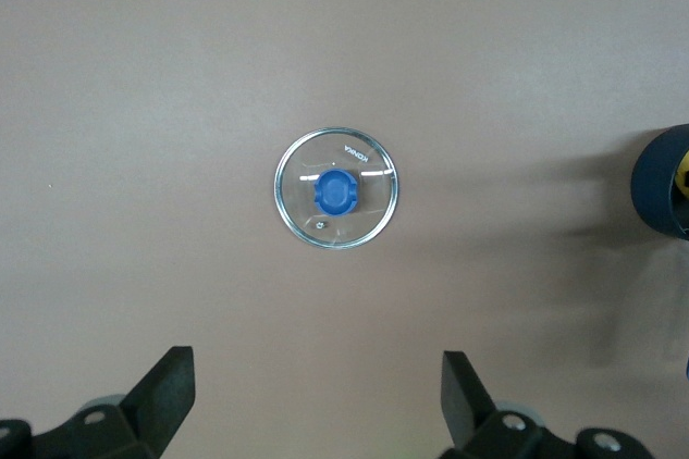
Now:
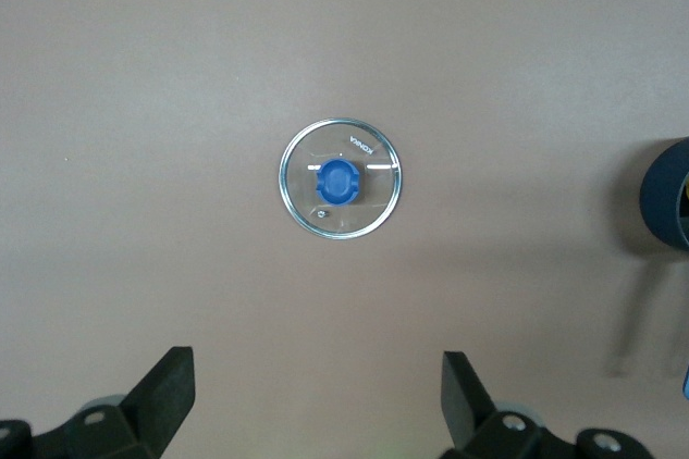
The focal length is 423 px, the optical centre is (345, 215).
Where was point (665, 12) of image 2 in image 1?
[644, 6]
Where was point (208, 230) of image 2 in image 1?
[204, 248]
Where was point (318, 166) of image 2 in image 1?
[312, 177]
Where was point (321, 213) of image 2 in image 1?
[320, 224]
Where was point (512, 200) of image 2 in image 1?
[507, 199]
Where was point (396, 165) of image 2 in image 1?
[392, 171]
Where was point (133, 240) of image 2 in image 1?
[127, 265]
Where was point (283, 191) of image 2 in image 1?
[279, 205]
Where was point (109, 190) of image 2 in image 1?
[98, 215]
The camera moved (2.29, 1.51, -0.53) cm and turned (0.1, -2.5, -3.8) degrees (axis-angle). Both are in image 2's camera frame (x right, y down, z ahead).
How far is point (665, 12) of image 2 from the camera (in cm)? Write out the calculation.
Same point in image 1: (644, 6)
Lens distortion: small
With the camera's turn undone = (644, 6) rotated by (-0.1, 2.5, 3.8) degrees = (686, 21)
Shift in x = 686 - 665 = 21 px
Pixels from centre = 686 - 345 = 341 px
Depth = (focal length × move right - pixels from centre × move ahead) / shift = (423 × 2.29 - 341 × (-0.53)) / 21 = (968.67 - (-180.73)) / 21 = 1149.4 / 21 = 54.7 cm
